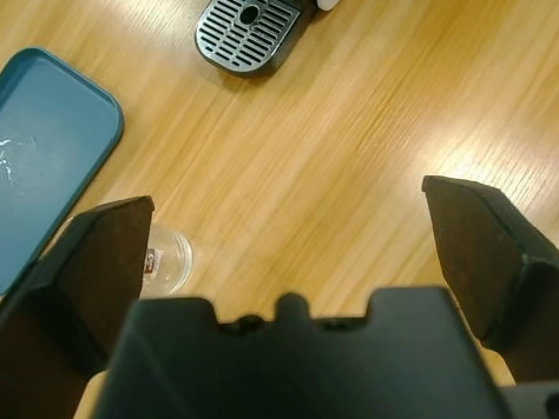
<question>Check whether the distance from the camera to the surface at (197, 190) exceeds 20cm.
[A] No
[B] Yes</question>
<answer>B</answer>
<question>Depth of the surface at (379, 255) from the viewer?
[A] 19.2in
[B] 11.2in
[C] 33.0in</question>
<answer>B</answer>
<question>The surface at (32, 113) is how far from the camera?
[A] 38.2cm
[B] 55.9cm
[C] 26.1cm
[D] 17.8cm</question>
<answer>A</answer>
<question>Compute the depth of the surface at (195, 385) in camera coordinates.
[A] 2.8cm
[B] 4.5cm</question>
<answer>B</answer>
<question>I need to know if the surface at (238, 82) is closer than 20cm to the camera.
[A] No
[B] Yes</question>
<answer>A</answer>
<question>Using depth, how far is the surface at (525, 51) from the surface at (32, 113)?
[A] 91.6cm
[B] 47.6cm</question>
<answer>B</answer>
